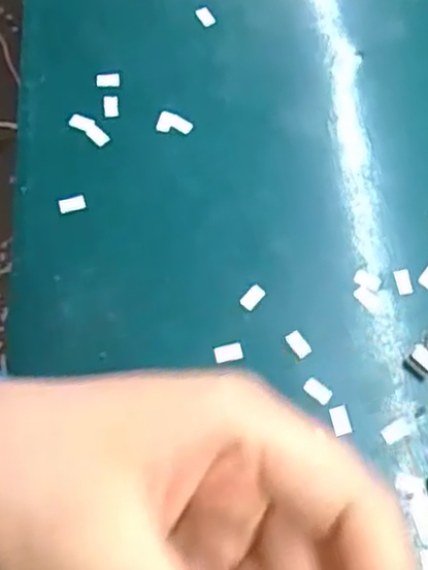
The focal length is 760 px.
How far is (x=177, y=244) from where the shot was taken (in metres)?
0.354

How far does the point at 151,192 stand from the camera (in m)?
0.364

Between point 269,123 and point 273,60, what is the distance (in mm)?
37

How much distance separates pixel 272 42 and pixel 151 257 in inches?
5.33

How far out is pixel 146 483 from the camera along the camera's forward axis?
175 millimetres

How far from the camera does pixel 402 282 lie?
348 mm

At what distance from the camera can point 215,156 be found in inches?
14.69

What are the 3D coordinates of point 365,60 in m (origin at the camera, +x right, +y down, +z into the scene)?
(0.081, -0.120, 0.391)

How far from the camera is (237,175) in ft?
1.206

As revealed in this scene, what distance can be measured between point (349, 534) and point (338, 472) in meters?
0.012

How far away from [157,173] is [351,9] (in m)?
0.144

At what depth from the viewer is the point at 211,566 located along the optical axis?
18.9cm

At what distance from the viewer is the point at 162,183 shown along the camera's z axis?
1.200 feet

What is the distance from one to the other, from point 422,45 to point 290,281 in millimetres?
160

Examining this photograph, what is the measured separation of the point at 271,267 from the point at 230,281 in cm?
2.0

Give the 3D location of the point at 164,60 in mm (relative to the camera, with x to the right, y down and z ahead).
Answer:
(-26, -119, 393)

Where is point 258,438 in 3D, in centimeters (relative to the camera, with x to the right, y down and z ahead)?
(1.0, 3.4, 17.1)

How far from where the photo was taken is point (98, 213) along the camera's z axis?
0.360 m
